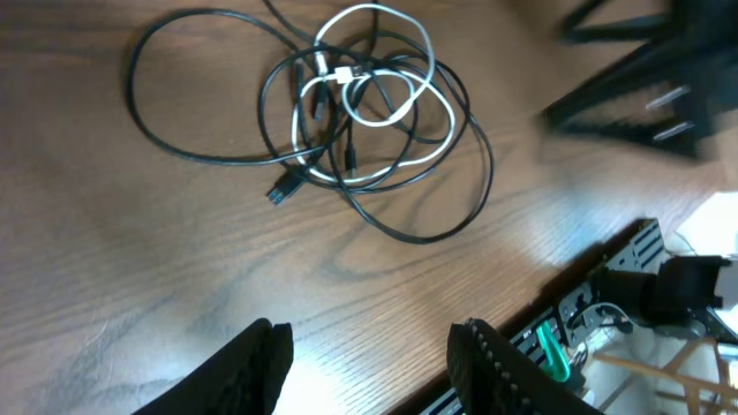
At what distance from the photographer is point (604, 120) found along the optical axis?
0.659 ft

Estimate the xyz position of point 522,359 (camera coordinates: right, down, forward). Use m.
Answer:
(0.030, 0.030, 0.073)

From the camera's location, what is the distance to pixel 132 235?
276 mm

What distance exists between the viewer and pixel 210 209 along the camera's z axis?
304 mm

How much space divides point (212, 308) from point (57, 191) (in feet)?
0.445

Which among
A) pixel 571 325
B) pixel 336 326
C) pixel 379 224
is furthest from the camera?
pixel 571 325

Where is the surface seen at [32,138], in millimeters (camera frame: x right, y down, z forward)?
(-230, -47, 251)

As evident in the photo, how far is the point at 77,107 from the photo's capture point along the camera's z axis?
0.264 m

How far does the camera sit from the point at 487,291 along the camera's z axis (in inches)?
17.63

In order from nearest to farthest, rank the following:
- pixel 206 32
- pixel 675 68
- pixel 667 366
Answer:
pixel 675 68 < pixel 206 32 < pixel 667 366

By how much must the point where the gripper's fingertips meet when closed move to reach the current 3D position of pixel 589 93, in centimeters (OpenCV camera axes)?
(11.2, -9.2, 9.4)

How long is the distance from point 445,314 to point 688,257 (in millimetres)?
291

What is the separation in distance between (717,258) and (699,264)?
17 millimetres

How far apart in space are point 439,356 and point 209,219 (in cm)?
27.8

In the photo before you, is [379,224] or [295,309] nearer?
[295,309]

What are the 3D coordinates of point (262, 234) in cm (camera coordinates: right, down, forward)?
(-9.4, 2.3, 32.3)

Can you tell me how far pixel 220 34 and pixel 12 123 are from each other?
159 mm

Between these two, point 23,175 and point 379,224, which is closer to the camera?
point 23,175

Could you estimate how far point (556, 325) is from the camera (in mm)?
475

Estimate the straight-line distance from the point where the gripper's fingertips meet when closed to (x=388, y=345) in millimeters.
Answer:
302

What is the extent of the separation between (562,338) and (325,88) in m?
0.422

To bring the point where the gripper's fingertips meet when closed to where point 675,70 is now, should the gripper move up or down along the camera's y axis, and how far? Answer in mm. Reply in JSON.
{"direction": "up", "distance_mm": 93}

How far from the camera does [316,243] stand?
346mm

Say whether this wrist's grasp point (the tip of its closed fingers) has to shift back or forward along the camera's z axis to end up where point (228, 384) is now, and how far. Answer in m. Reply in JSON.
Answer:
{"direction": "back", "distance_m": 0.027}

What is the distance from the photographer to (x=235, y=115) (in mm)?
317

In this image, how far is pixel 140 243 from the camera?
0.914 feet

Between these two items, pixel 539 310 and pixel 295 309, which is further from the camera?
pixel 539 310
